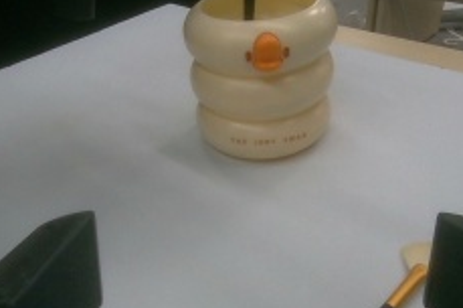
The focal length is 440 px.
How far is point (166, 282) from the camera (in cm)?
24.6
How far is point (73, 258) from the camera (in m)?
0.085
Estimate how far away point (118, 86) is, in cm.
43.8
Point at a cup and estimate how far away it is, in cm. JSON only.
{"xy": [261, 57], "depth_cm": 26.1}
